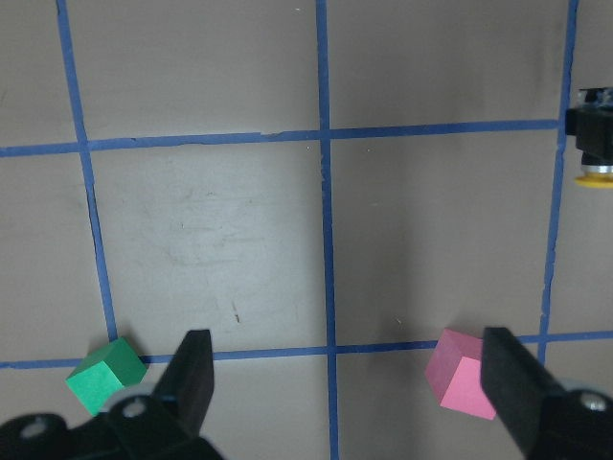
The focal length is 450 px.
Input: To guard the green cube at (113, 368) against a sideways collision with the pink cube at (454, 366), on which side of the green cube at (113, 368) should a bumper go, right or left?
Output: right
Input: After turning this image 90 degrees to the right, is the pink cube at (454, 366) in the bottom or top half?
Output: bottom
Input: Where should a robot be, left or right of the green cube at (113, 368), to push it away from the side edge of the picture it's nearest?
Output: left
